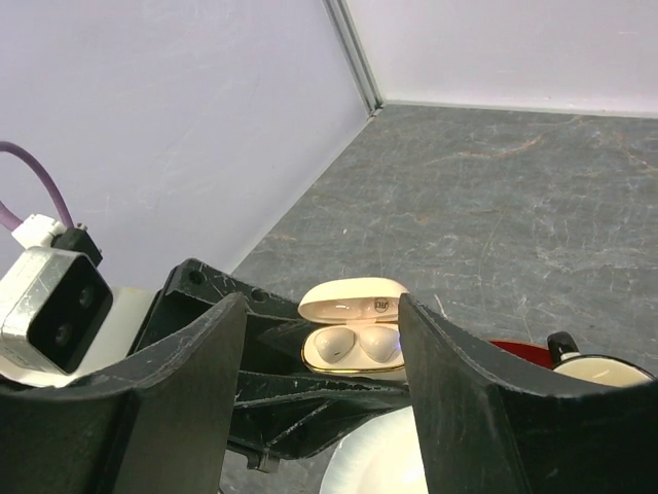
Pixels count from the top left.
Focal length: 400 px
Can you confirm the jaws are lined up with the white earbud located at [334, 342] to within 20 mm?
No.

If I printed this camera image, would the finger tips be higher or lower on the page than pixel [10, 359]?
Higher.

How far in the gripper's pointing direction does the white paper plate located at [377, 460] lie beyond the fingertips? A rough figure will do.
Roughly 11 mm.

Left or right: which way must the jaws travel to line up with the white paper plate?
Right.

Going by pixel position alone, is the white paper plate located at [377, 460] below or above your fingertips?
Below.

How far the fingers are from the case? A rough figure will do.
Roughly 35 mm.

